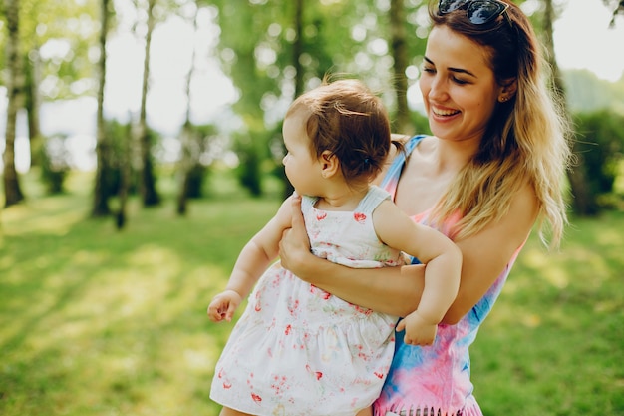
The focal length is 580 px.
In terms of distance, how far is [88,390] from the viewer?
4.80m

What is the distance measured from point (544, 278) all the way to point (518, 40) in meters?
6.54

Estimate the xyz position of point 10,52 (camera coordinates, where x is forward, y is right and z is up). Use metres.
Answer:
(10.97, -5.70, 2.94)

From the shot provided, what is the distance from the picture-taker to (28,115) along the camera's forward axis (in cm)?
2561

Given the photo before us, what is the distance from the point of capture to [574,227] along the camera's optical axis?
10.7m

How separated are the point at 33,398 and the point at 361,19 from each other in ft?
42.4

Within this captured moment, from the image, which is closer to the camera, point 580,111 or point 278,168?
point 580,111

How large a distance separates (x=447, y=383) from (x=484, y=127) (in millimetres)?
938

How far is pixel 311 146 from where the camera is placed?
1.91 m

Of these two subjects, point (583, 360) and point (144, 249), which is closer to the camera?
point (583, 360)

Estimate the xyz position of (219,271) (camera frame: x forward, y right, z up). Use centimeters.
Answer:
(858, -136, -94)

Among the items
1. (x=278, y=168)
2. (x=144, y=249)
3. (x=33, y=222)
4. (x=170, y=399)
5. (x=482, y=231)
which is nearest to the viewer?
(x=482, y=231)

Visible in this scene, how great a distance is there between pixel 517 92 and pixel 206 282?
21.4 ft

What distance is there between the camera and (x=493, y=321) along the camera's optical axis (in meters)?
6.38

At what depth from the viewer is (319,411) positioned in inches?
71.1

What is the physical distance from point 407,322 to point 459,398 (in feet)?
1.24

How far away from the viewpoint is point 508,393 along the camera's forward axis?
4.64 meters

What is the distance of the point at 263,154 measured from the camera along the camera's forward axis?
17.8 m

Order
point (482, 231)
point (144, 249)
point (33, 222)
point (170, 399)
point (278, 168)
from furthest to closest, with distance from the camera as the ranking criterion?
point (278, 168) > point (33, 222) > point (144, 249) > point (170, 399) > point (482, 231)

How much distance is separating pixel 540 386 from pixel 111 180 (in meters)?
13.2

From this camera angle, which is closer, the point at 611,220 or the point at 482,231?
the point at 482,231

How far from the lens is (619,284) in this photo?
7.25 meters

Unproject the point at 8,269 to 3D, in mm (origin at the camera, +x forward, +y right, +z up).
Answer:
(8555, -4478, -912)
